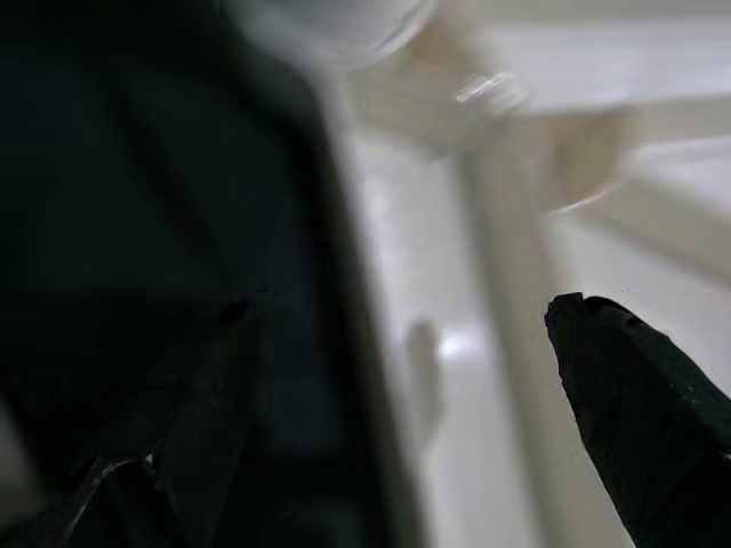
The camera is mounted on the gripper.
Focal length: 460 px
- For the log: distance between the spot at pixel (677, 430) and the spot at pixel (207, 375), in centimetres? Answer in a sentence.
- Measured point to point, the spot at pixel (677, 430) and the spot at pixel (207, 375) are 6.7 centimetres apart.
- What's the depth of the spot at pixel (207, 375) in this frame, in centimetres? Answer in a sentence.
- Along the camera's viewing axis, the spot at pixel (207, 375) is 6.9 centimetres out.
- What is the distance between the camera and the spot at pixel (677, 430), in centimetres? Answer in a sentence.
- The camera is separated from the spot at pixel (677, 430) by 6.3 centimetres.
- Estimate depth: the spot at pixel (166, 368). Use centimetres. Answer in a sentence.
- The range from the camera to the spot at pixel (166, 368) is 7.0 centimetres.
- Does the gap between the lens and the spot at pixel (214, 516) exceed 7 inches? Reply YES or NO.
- NO
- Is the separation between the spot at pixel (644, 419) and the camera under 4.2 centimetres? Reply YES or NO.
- NO
